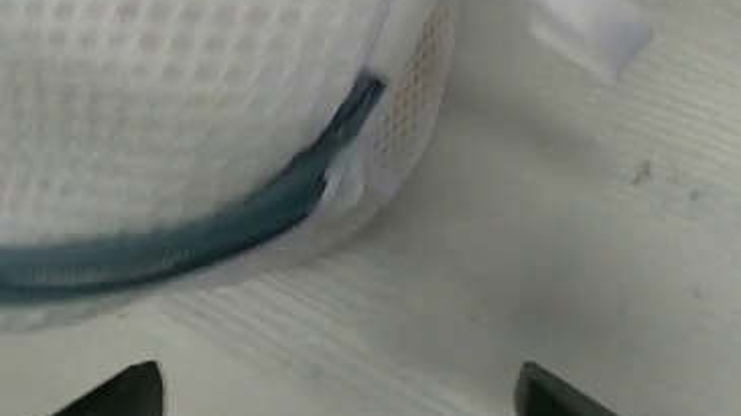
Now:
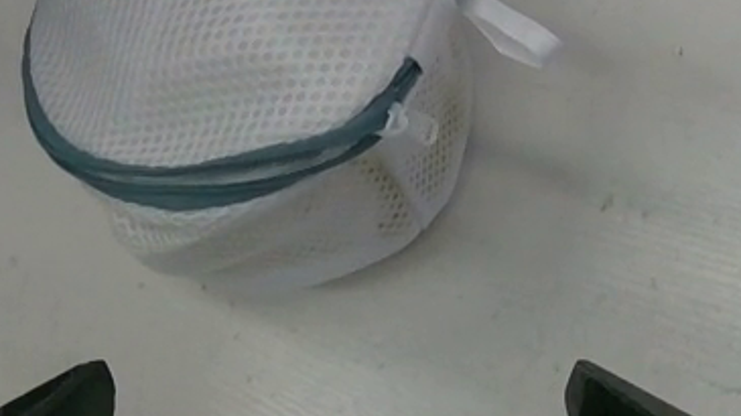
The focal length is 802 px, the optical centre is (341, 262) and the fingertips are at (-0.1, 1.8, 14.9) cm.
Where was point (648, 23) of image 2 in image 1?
out of view
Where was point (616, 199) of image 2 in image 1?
[655, 171]
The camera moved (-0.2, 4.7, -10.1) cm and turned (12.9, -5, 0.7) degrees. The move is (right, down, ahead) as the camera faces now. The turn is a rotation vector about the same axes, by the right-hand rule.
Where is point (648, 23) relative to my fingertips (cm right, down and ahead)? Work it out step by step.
Match in image 1: out of view, so can't triangulate
Depth: about 31.6 cm
Right of the camera = (x - centre x) * depth / focal length = (648 - 341) * 31.6 / 802 = 12.1 cm
Down from the camera = (y - centre y) * depth / focal length = (23 - 262) * 31.6 / 802 = -9.4 cm
From the fingertips = (right, down, depth) - fingertips = (12.1, -9.4, 31.6) - (-0.1, 1.8, 14.9) = (12.2, -11.2, 16.7) cm
Between the fingers? no
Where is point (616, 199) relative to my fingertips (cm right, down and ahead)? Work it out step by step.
Match in image 1: (655, 171)
Lens distortion: small
With the camera's turn undone = (655, 171) rotated by (-12.9, 5, -0.7) degrees = (739, 348)
Disparity in y = 348 - 199 = 149 px
Pixels from centre = 348 - 262 = 86 px
Depth = (focal length * move down - pixels from centre * move ahead) / disparity = (802 * 4.7 - 86 * (-10.1)) / 149 = (3769.4 - (-868.6)) / 149 = 4638 / 149 = 31.1 cm
Right of the camera = (x - centre x) * depth / focal length = (616 - 341) * 31.1 / 802 = 10.7 cm
Down from the camera = (y - centre y) * depth / focal length = (199 - 262) * 31.1 / 802 = -2.4 cm
From the fingertips = (right, down, depth) - fingertips = (10.7, -2.4, 31.1) - (-0.1, 1.8, 14.9) = (10.8, -4.2, 16.2) cm
Between the fingers? no
